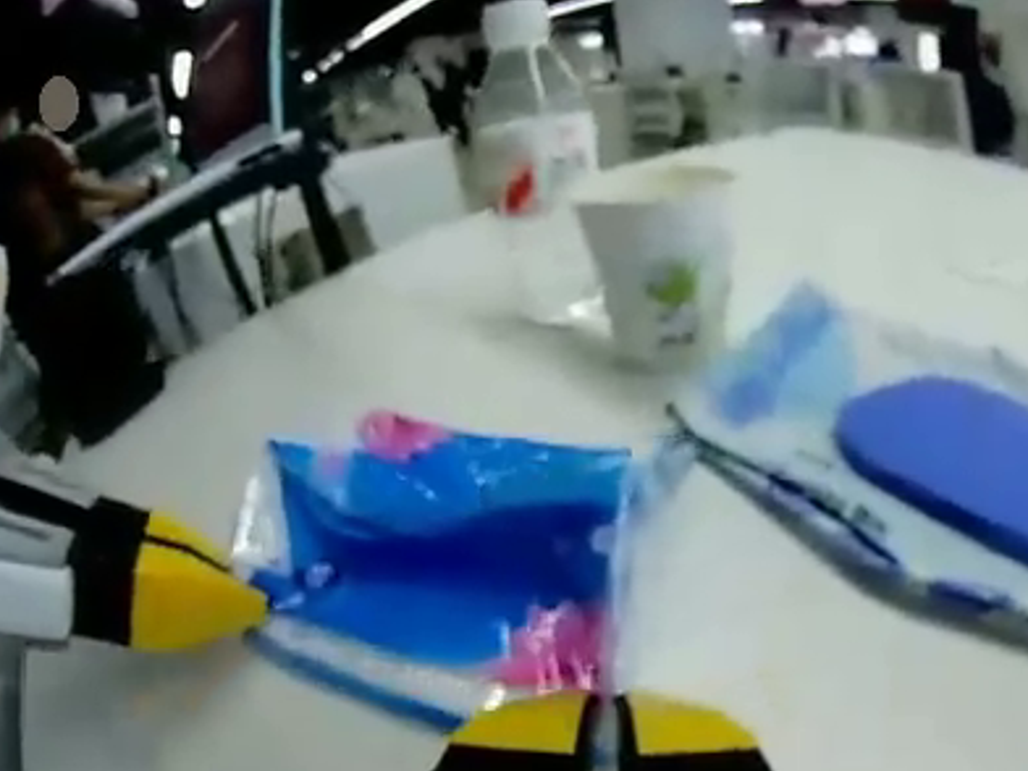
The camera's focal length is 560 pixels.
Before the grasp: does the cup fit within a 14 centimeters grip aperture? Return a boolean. true
